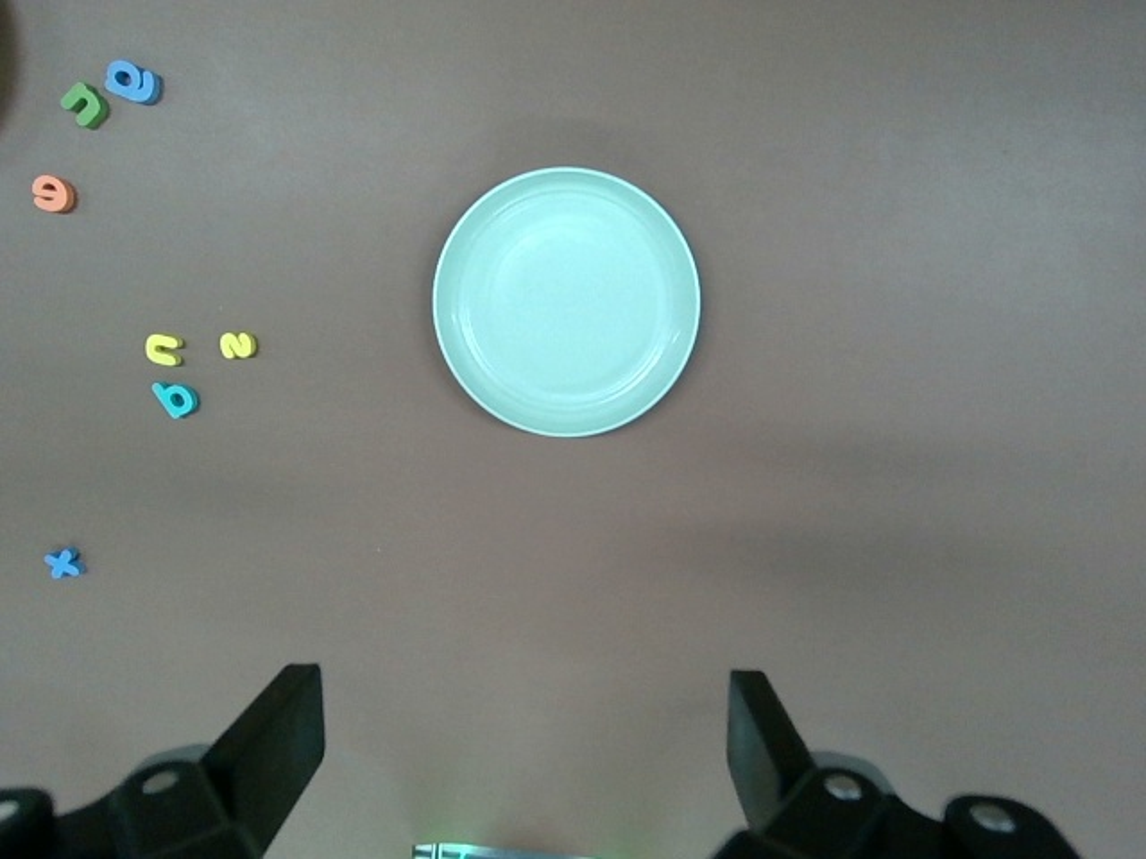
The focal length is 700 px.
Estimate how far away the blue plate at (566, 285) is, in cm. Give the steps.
True span ≈ 19.8 cm
Opposite edges: (566, 169), (566, 435)
Span in pixels = 435 - 169 = 266 px
Distance from the camera = focal length · true span / span in pixels = 700 · 19.8 / 266 = 52.1 cm
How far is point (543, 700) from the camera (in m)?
0.626
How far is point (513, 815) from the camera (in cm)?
65.7
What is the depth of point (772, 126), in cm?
50.7
